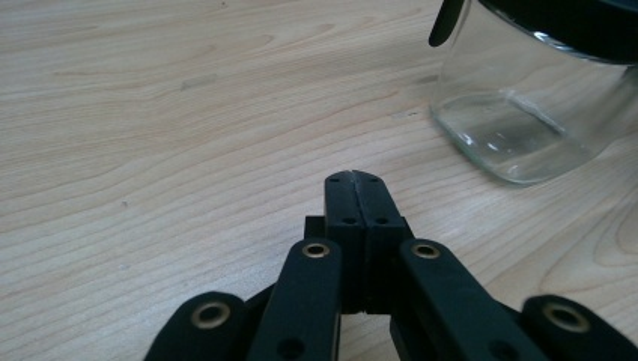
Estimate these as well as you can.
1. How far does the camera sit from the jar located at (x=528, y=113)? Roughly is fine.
8 inches
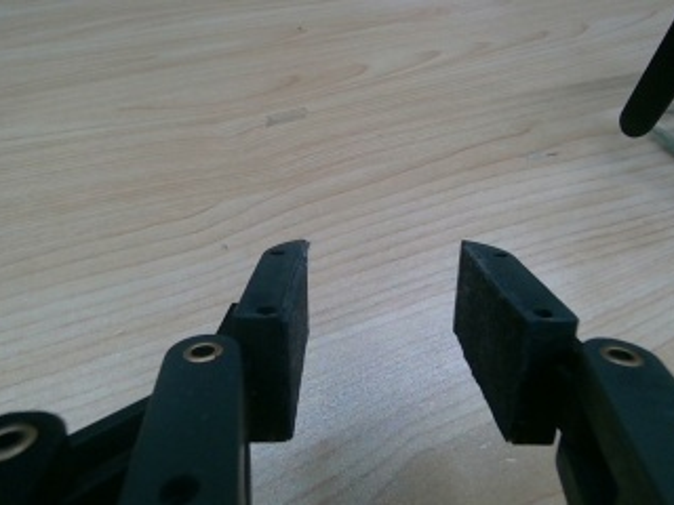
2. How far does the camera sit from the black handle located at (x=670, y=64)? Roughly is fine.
7 inches
